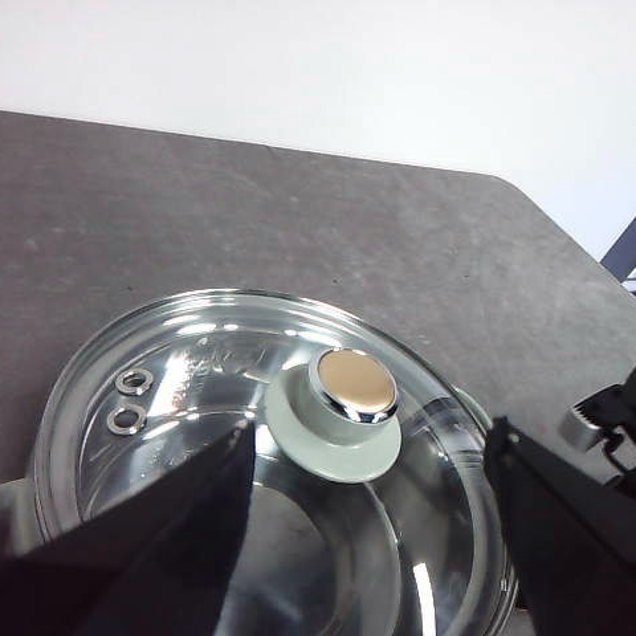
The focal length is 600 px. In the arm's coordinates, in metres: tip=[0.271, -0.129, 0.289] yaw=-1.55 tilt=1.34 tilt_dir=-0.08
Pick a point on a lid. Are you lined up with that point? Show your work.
Lid: at (372, 535)
Spot straight below the gripper: below the picture
Gap right in the picture ≈ 0.095 m
Gap up in the picture ≈ 0.149 m
Picture right, in the arm's axes = (cos(yaw), sin(yaw)) = (cos(-1.55), sin(-1.55)) = (0.021, -1.000)
Picture up, in the arm's axes = (-sin(yaw), cos(yaw)) = (1.000, 0.021)
Move = gap right × picture right + gap up × picture up = 0.095 × (0.021, -1.000) + 0.149 × (1.000, 0.021) = (0.151, -0.092) m
Goal = tip + move = (0.271, -0.129) + (0.151, -0.092) = (0.422, -0.221) m
Distance to move = √(0.151² + (-0.092)²) = 0.177 m
Lined up (within 0.02 m)? 0.177 ≥ 0.02, so no
